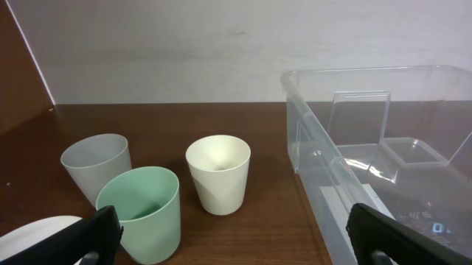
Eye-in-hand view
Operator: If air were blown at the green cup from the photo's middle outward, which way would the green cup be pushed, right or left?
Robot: left
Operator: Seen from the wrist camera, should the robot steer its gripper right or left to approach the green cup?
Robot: left
